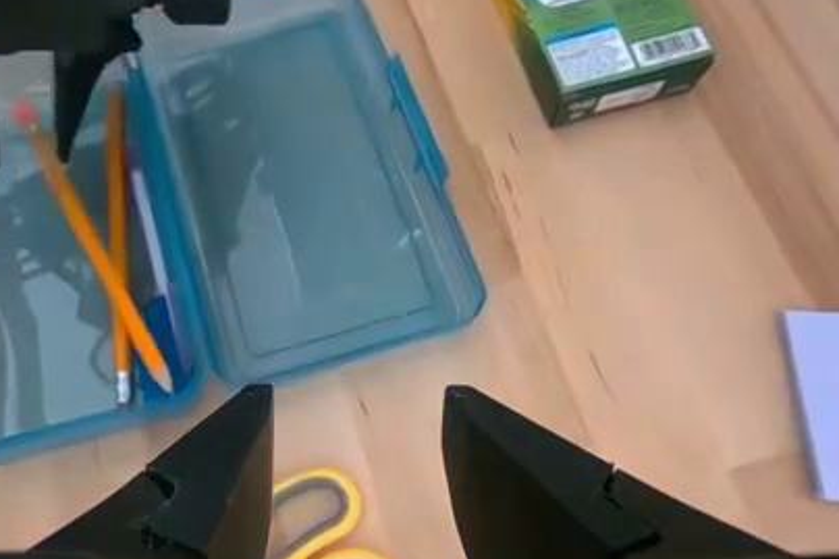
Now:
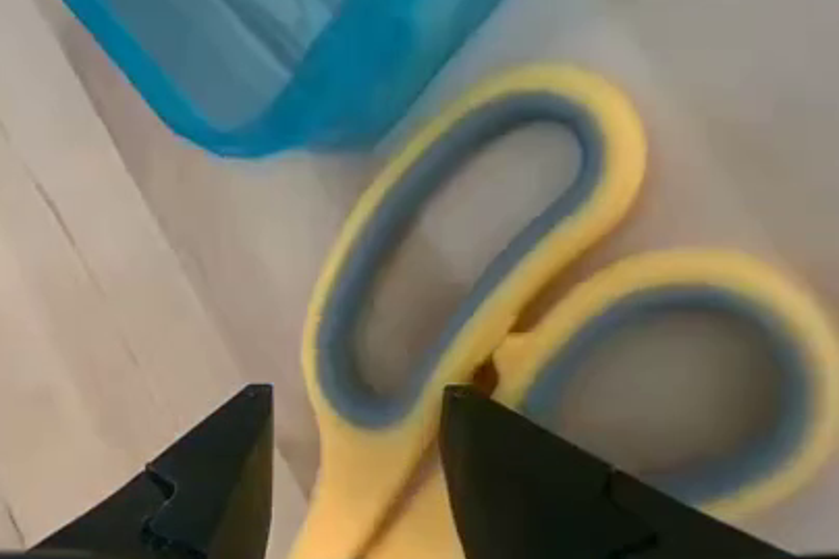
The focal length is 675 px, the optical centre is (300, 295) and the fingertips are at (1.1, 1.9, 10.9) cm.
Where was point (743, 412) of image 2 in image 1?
out of view
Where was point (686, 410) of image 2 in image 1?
out of view
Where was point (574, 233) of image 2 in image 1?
[333, 533]
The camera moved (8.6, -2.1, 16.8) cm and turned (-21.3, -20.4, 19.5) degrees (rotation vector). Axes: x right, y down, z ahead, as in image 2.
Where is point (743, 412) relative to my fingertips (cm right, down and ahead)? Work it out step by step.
In image 1: out of view, so can't triangulate
Estimated depth ≈ 9.6 cm
Right of the camera = (x - centre x) × depth / focal length = (743 - 300) × 9.6 / 675 = 6.3 cm
Down from the camera = (y - centre y) × depth / focal length = (412 - 295) × 9.6 / 675 = 1.7 cm
Offset = (right, down, depth) - fingertips = (6.3, 1.7, 9.6) - (1.1, 1.9, 10.9) = (5.2, -0.2, -1.3) cm
Between the fingers? no
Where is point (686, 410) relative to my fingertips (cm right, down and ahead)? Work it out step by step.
In image 1: out of view, so can't triangulate
Estimated depth ≈ 10.0 cm
Right of the camera = (x - centre x) × depth / focal length = (686 - 300) × 10.0 / 675 = 5.7 cm
Down from the camera = (y - centre y) × depth / focal length = (410 - 295) × 10.0 / 675 = 1.7 cm
Offset = (right, down, depth) - fingertips = (5.7, 1.7, 10.0) - (1.1, 1.9, 10.9) = (4.6, -0.2, -0.9) cm
Between the fingers? maybe
